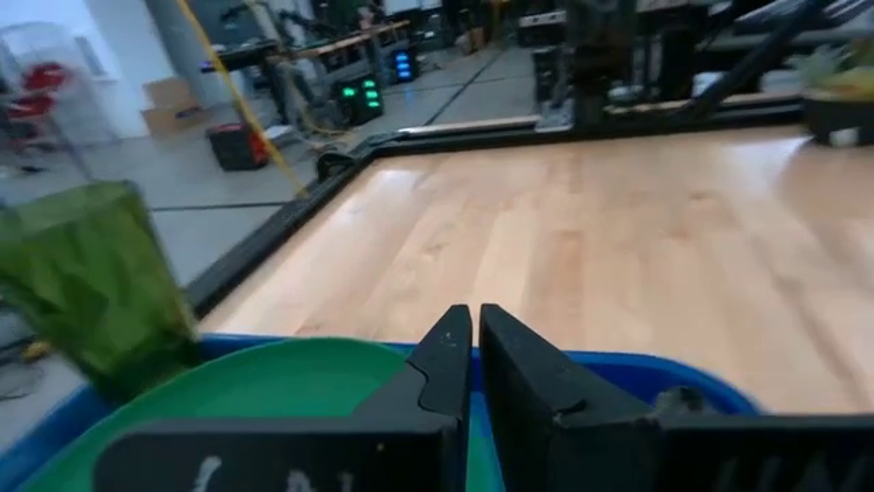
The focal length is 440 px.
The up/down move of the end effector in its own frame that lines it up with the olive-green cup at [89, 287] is 4.6cm down.
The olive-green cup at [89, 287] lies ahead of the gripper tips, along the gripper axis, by 12.2cm.
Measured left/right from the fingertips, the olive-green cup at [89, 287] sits 20.4cm left.
